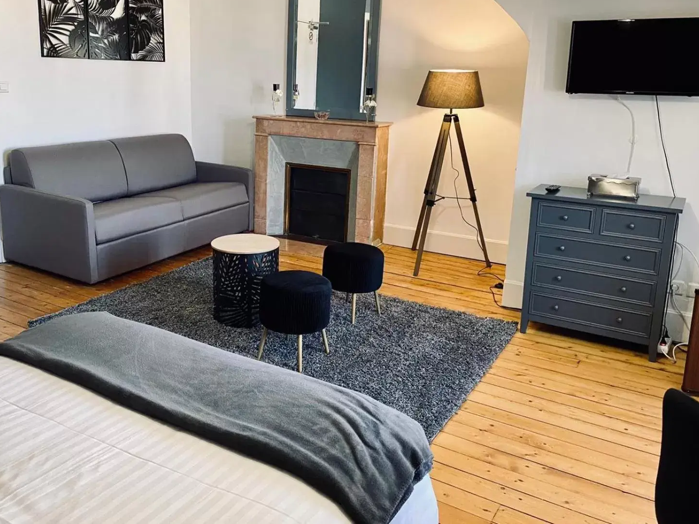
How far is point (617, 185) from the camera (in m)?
3.379
